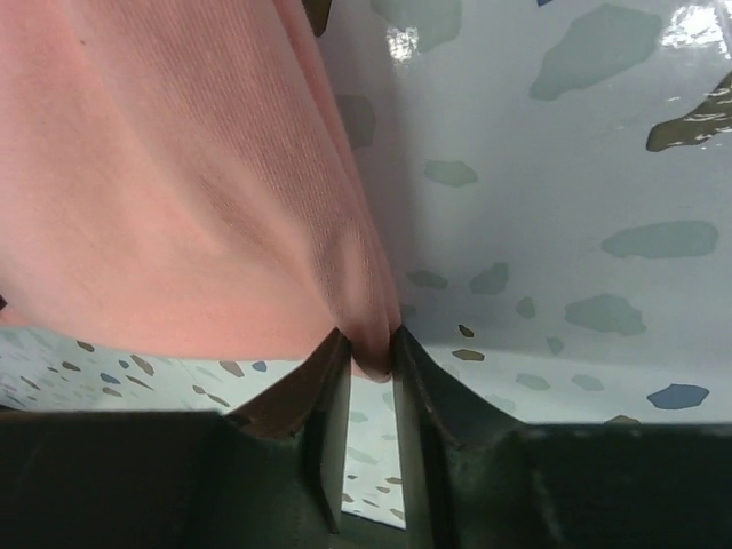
Where along the depth axis is pixel column 652, row 57, counting from the camera?
approximately 0.072 m
need distance pixel column 169, row 36 to pixel column 305, row 312
approximately 0.081 m
How far away from the viewer does pixel column 88, row 273 sit?
approximately 0.165 m
How far is pixel column 670, row 248 from where the picture was taken?
approximately 0.096 m
For this image, determine the depth of pixel column 169, row 36.
approximately 0.084 m
